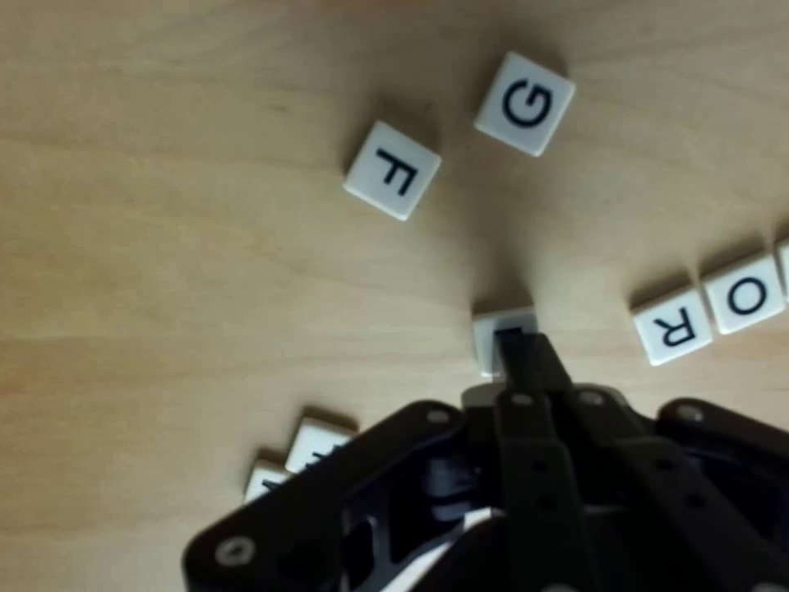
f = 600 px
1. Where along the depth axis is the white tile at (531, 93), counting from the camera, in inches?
Estimated at 5.6 inches.
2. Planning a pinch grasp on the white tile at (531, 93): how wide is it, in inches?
roughly 0.7 inches
